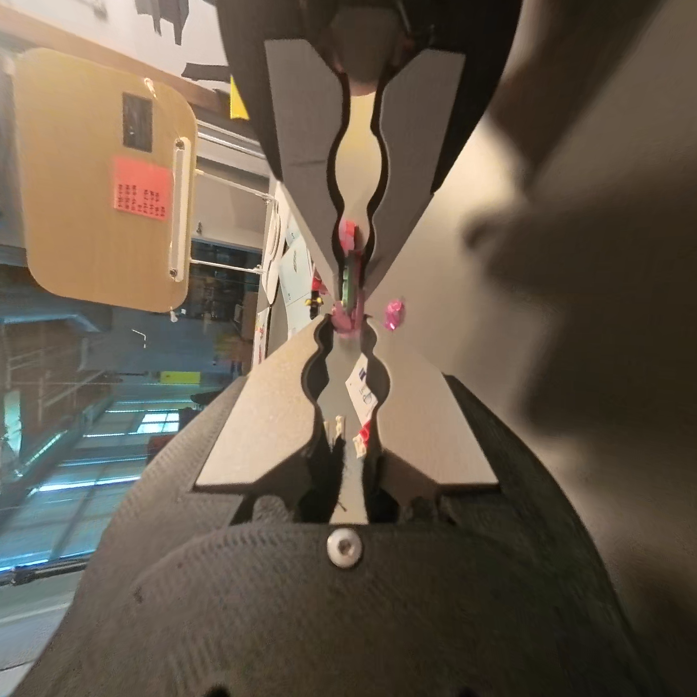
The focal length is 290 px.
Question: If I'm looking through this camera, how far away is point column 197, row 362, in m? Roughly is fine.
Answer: 4.82 meters

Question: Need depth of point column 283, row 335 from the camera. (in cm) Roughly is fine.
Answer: 48 centimeters

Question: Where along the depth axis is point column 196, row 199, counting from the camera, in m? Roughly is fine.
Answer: 3.62 meters

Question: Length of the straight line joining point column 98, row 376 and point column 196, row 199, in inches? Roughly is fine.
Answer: 134 inches

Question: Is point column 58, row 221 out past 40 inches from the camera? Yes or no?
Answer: no

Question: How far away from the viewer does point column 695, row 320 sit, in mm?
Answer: 81 millimeters

